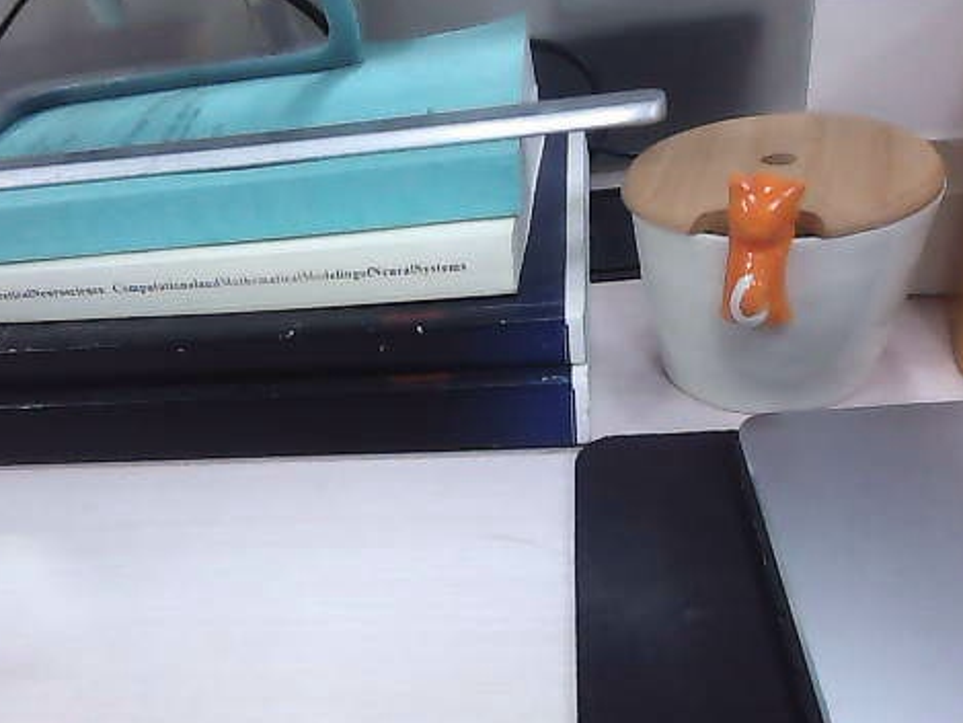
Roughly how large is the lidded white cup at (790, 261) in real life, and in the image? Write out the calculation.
True size ≈ 10.9 cm
Edge pixels: (779, 117), (802, 407)
Size in pixels = √((802 - 779)² + (407 - 117)²) = 291 px
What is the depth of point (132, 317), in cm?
38.4
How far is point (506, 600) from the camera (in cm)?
29.6
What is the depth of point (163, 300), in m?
0.377
